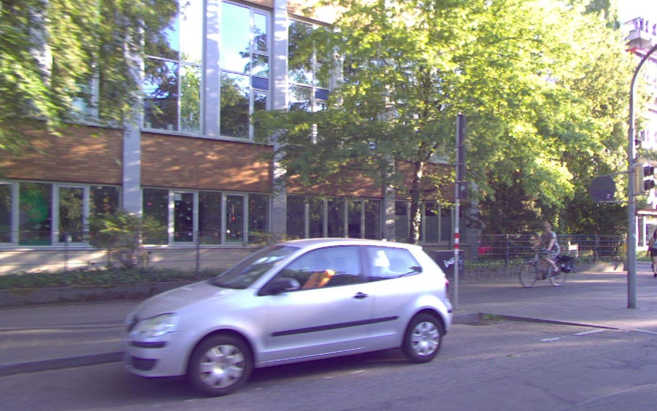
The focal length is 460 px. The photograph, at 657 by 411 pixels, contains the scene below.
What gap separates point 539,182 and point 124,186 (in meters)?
12.4

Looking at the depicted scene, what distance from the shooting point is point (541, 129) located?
33.2ft

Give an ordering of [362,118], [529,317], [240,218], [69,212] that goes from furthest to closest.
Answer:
[240,218] → [69,212] → [362,118] → [529,317]

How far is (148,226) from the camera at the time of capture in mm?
11343

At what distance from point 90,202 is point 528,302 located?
11.8 metres

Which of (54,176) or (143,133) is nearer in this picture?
(54,176)

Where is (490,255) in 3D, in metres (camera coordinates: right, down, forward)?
(6.28, 1.86, 17.53)

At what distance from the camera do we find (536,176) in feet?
44.7

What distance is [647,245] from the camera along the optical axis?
53.4 ft

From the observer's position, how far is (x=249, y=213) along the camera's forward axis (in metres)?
19.2

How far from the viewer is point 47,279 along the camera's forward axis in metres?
9.35

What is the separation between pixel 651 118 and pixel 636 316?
15.1 m

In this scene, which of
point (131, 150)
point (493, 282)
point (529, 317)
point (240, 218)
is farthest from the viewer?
point (240, 218)

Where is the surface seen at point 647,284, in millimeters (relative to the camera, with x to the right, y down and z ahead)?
(8938, 2124, 12504)

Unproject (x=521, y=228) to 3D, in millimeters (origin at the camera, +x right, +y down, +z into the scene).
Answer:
(7541, 876, 17720)

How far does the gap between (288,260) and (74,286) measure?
632 centimetres

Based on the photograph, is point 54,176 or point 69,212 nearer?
point 54,176

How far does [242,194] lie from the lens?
15.5 m

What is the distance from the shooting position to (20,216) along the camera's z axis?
12589 millimetres

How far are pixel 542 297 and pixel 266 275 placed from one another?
305 inches

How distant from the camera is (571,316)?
26.6 ft

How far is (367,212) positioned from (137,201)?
1100 cm

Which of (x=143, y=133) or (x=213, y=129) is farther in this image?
(x=213, y=129)
